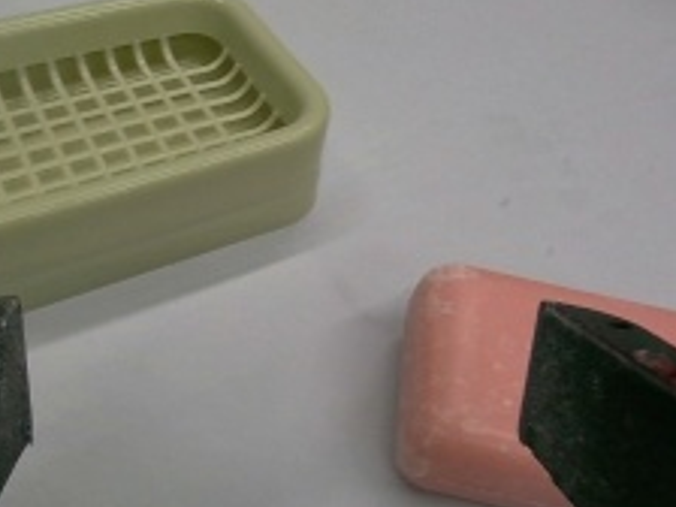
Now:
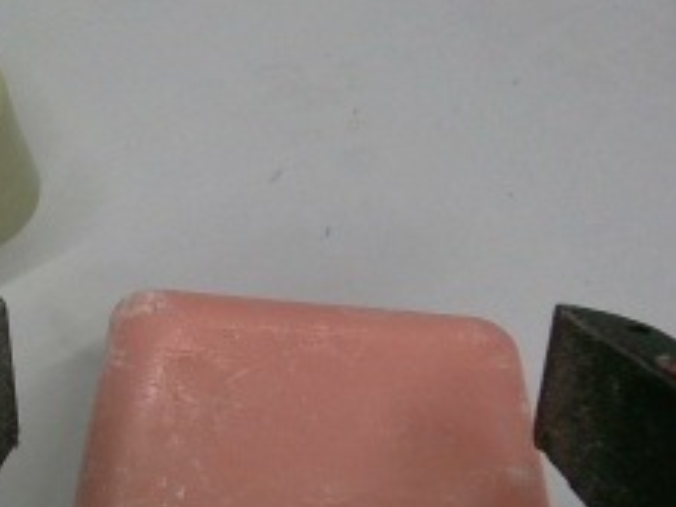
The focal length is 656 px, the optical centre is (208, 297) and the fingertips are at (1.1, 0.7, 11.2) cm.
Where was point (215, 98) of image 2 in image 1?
[451, 136]
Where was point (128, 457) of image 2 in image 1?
[463, 374]
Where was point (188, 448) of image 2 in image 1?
[508, 374]
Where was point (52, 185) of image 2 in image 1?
[325, 186]
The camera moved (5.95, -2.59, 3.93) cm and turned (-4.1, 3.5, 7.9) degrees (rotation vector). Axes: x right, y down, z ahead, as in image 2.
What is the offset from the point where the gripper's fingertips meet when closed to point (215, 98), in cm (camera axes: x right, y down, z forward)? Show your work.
In image 1: (451, 136)
Lens distortion: small
Without the rotation = (451, 136) rotated by (4.1, -3.5, -7.9) degrees = (384, 60)
Disparity in x = 384 − 215 = 169 px
Pixels from centre = 384 − 208 = 176 px
Depth = (focal length × move right − pixels from centre × move ahead) ÷ disparity = (656 × 5.95 − 176 × 3.93) ÷ 169 = (3903.2 − 691.68) ÷ 169 = 3211.52 ÷ 169 = 19.0 cm
Right of the camera = (x − centre x) × depth ÷ focal length = (215 − 208) × 19.0 ÷ 656 = 0.2 cm
Down from the camera = (y − centre y) × depth ÷ focal length = (98 − 297) × 19.0 ÷ 656 = -5.8 cm
Offset = (right, down, depth) − fingertips = (0.2, -5.8, 19.0) − (1.1, 0.7, 11.2) = (-0.9, -6.5, 7.8) cm
Between the fingers? no
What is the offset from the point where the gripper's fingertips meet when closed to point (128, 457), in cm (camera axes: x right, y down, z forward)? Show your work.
In image 1: (463, 374)
Lens distortion: small
Without the rotation = (463, 374) rotated by (4.1, -3.5, -7.9) degrees = (422, 294)
Disparity in x = 422 − 128 = 294 px
Pixels from centre = 422 − 208 = 214 px
Depth = (focal length × move right − pixels from centre × move ahead) ÷ disparity = (656 × 5.95 − 214 × 3.93) ÷ 294 = (3903.2 − 841.02) ÷ 294 = 3062.18 ÷ 294 = 10.4 cm
Right of the camera = (x − centre x) × depth ÷ focal length = (128 − 208) × 10.4 ÷ 656 = -1.3 cm
Down from the camera = (y − centre y) × depth ÷ focal length = (457 − 297) × 10.4 ÷ 656 = 2.5 cm
Offset = (right, down, depth) − fingertips = (-1.3, 2.5, 10.4) − (1.1, 0.7, 11.2) = (-2.4, 1.8, -0.8) cm
Between the fingers? maybe
